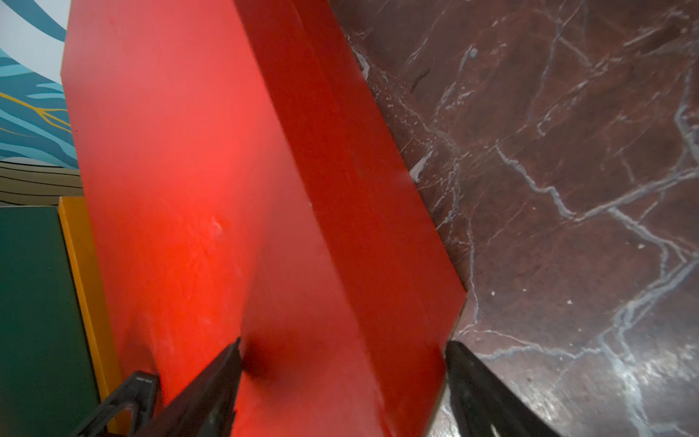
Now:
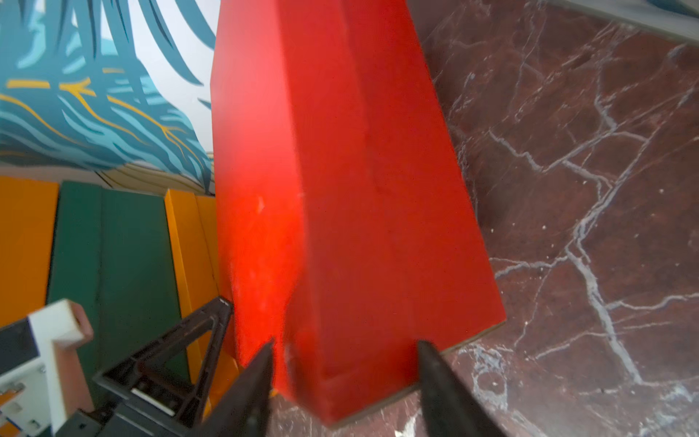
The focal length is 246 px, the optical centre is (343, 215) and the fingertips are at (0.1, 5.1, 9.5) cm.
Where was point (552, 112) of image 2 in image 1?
[600, 126]
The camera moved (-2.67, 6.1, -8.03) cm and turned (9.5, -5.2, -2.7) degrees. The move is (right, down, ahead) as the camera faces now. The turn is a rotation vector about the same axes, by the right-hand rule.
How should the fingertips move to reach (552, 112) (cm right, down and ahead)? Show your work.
In image 1: (600, 126)
Lens distortion: small
Without the rotation = (600, 126) rotated by (-9.5, 5.2, 2.7) degrees = (642, 176)
Parallax in x = 642 - 552 = 90 px
Pixels from centre = 642 - 343 = 299 px
Depth = (focal length * move right - pixels from centre * move ahead) / parallax = (246 * (-2.67) - 299 * (-8.03)) / 90 = (-656.82 - (-2400.97)) / 90 = 1744.15 / 90 = 19.4 cm
Right of the camera ~ 16.6 cm
Down from the camera ~ -7.5 cm
From the fingertips = (right, down, depth) - fingertips = (16.6, -7.5, 19.4) - (0.1, 5.1, 9.5) = (16.5, -12.6, 9.9) cm
Would the fingertips close on that exact spot? no
